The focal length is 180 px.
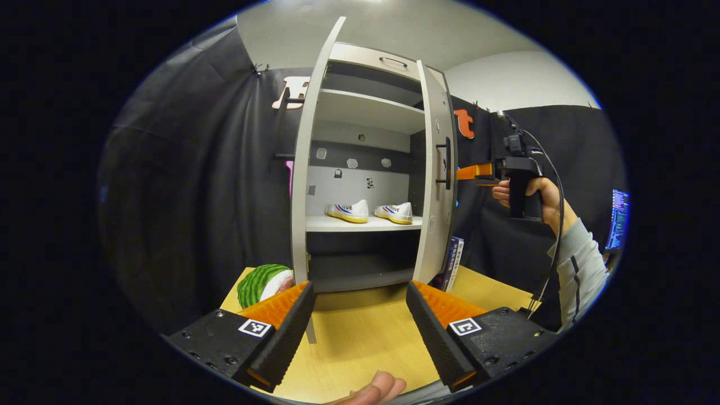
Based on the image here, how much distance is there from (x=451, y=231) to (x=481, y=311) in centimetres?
53.8

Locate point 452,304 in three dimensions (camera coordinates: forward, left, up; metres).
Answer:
(0.095, -0.064, -0.078)

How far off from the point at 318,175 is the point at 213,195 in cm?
49.7

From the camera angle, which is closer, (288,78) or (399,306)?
(399,306)

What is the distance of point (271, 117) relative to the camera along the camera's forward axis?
771mm

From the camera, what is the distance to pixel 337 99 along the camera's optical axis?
1.621 feet

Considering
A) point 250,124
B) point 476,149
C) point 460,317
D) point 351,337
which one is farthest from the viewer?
point 476,149

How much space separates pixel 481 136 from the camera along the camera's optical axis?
3.362ft

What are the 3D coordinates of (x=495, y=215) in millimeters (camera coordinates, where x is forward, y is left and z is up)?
(1049, -994, -84)

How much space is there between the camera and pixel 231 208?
0.706m

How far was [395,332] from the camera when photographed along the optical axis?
0.372 meters

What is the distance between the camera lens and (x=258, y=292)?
38.4cm

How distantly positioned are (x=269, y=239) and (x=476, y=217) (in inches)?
53.09

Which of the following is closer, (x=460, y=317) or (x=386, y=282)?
(x=460, y=317)

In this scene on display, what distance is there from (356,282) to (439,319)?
437 millimetres

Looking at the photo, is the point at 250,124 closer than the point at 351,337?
No

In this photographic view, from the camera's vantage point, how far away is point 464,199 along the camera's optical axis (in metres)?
1.052

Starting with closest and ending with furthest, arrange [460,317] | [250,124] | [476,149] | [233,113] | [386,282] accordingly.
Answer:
[460,317]
[386,282]
[233,113]
[250,124]
[476,149]

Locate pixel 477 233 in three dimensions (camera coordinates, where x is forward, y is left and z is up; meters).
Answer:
(1.178, -0.922, -0.250)

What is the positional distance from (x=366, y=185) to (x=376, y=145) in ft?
0.712

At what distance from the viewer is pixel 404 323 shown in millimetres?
415

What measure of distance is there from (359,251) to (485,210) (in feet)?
3.442

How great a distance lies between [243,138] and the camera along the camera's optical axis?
73.6cm
